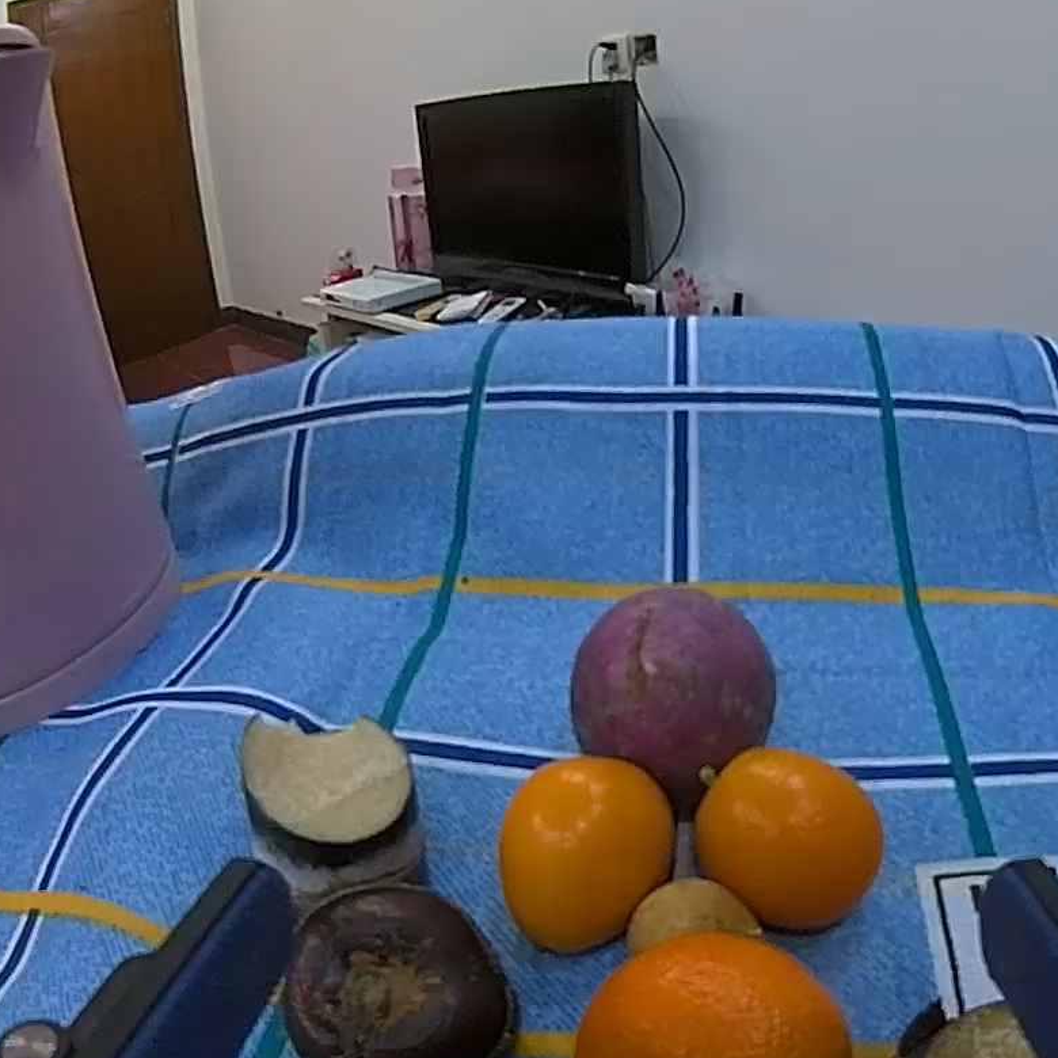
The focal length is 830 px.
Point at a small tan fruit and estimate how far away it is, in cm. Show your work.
Pixel: (695, 914)
Edge pixels: (630, 921), (746, 906)
Span in pixels = sqrt((746 - 630)**2 + (921 - 906)**2) = 117 px
Real span ~ 2.3 cm
Depth = focal length * real span / span in pixels = 830 * 2.3 / 117 = 16.3 cm
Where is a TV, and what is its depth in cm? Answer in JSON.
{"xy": [536, 179], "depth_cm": 165.7}
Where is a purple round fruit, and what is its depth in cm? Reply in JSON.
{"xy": [674, 688], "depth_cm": 17.7}
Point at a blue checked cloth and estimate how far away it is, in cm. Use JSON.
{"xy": [522, 464], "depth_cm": 29.8}
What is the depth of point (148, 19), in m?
2.707
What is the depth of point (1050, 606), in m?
0.260
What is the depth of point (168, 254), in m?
3.417
